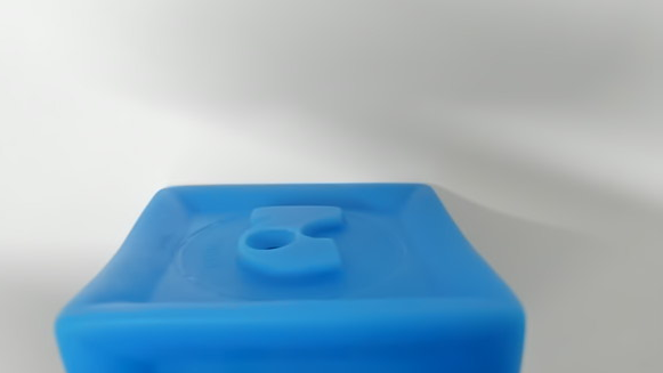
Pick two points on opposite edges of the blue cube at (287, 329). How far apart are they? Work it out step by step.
True size ≈ 5.6 cm
Edges: (56, 329), (523, 329)
Size in pixels = 523 - 56 = 467 px
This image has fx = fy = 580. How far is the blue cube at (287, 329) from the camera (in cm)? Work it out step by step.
Depth = focal length × true size / size in pixels = 580 × 5.6 / 467 = 7.0 cm
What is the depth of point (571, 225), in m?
0.12
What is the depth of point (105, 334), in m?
0.07
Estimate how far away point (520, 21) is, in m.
0.10
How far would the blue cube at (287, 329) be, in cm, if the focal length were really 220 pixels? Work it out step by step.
Depth = focal length × true size / size in pixels = 220 × 5.6 / 467 = 2.6 cm
